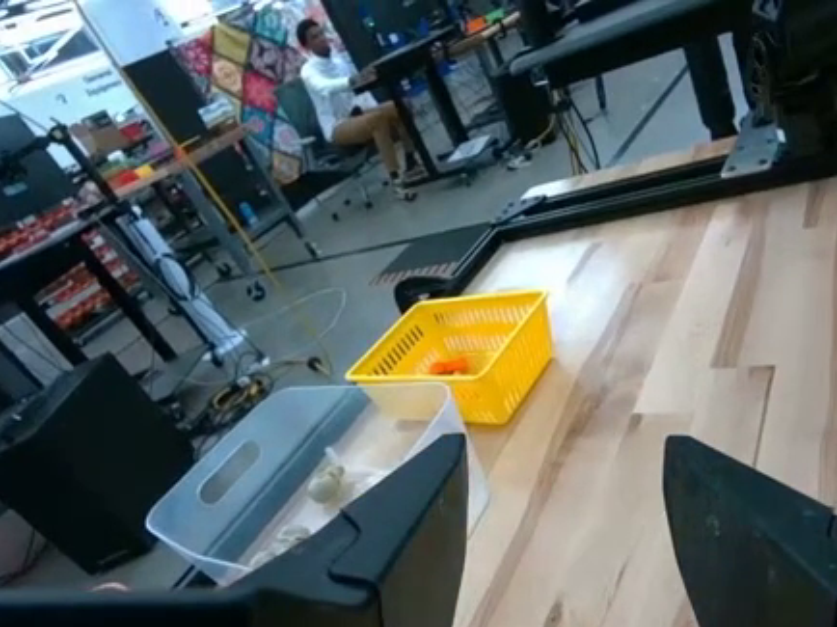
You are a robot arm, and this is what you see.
How far ahead of the fingertips is the yellow bin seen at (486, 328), measured along the gripper's pointing direction?
A) 8.5 in
B) 17.0 in
B

The gripper must shift which way to line up with the yellow bin, left or right?
A) right
B) left
B

